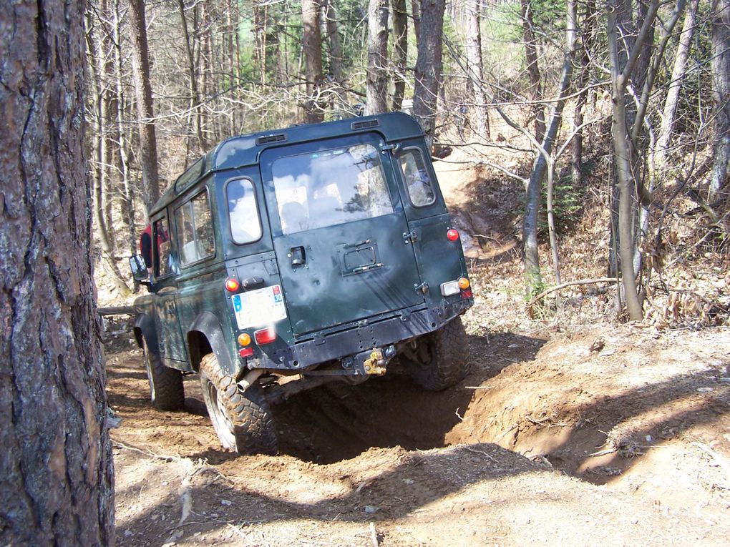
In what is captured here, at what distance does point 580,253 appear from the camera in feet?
42.9

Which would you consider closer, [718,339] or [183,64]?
[718,339]

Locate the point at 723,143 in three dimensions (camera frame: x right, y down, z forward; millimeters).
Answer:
(5734, -2081, 10203)

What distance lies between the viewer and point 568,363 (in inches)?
243

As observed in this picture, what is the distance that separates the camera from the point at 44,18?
1865mm

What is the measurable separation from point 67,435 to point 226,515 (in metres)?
1.91

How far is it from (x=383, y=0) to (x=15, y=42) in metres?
9.82

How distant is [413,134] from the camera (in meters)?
5.50

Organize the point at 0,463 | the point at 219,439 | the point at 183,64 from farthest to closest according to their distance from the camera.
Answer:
1. the point at 183,64
2. the point at 219,439
3. the point at 0,463

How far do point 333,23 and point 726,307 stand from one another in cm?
1397

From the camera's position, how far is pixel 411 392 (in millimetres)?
6727

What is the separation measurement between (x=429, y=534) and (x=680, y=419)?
235cm

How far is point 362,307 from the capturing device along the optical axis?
5164 mm

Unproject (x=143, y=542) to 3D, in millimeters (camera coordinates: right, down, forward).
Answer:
(-1185, 1439, 3416)

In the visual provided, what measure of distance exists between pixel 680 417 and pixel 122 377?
7.40 metres

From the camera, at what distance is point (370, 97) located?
1055cm

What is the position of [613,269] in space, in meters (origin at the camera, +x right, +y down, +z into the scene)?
(3.32, -0.05, 8.52)

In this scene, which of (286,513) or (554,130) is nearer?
(286,513)

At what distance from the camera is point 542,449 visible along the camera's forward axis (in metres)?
5.15

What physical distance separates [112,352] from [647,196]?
8800 mm

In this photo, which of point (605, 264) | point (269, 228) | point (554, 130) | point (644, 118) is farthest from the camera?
point (605, 264)

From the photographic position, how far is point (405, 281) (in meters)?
5.28

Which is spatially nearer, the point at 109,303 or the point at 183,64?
the point at 109,303
